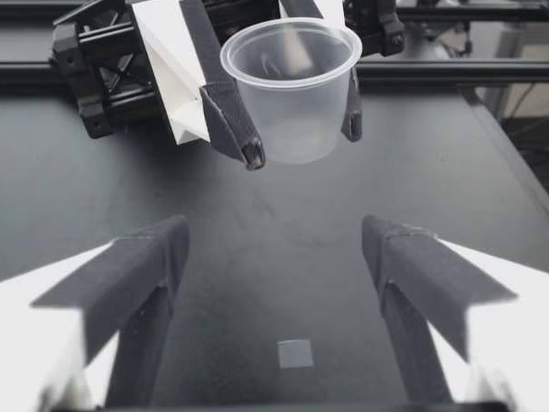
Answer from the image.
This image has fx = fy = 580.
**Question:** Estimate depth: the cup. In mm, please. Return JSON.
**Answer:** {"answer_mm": 167}

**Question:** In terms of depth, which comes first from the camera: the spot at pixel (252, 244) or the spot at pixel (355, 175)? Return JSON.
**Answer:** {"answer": "spot at pixel (252, 244)"}

